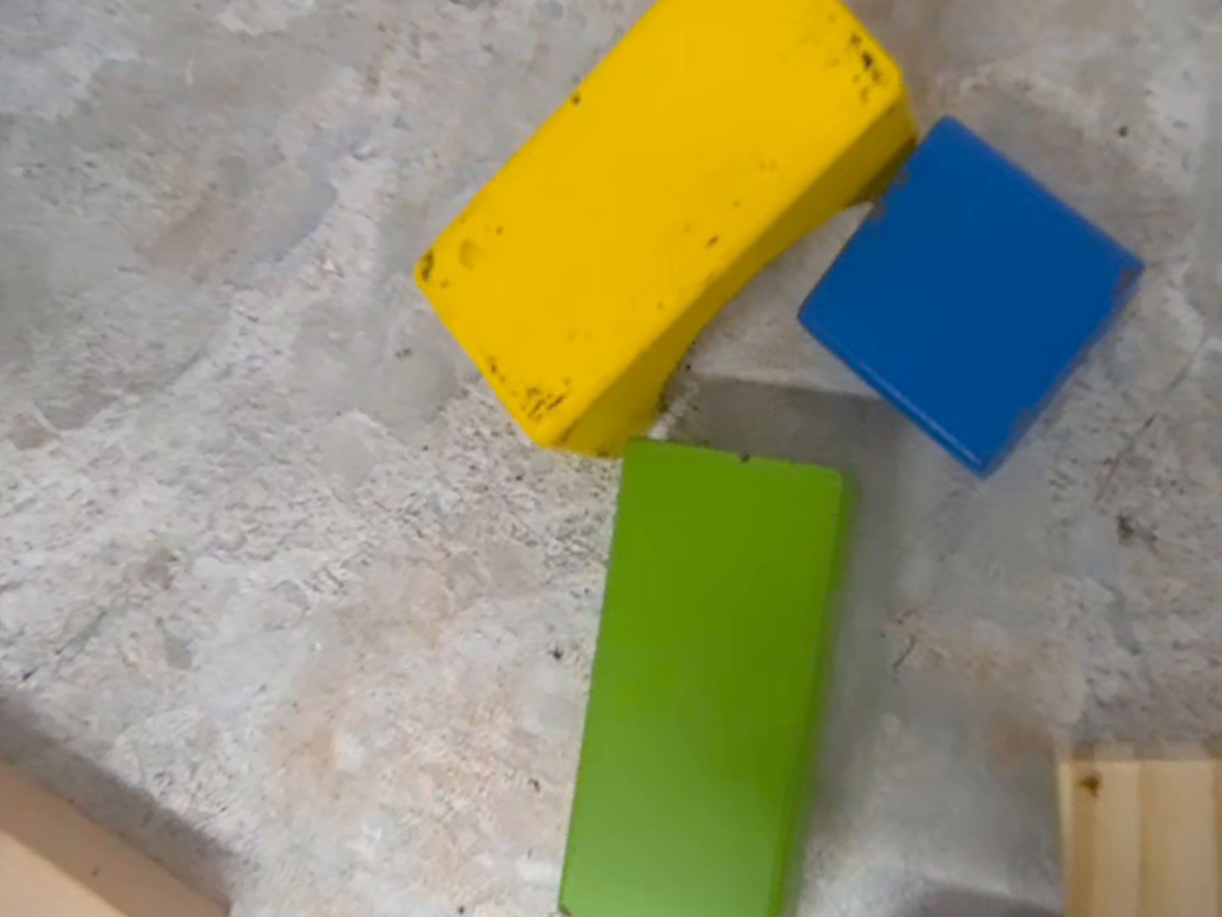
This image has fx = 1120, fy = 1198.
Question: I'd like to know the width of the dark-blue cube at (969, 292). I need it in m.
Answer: 0.030 m

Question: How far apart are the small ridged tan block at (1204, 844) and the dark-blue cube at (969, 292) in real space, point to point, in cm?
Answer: 6.5 cm

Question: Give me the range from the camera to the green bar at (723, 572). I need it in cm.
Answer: 14.3 cm

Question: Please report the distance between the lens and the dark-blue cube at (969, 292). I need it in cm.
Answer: 13.5 cm

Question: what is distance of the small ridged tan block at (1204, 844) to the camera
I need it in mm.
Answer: 128 mm

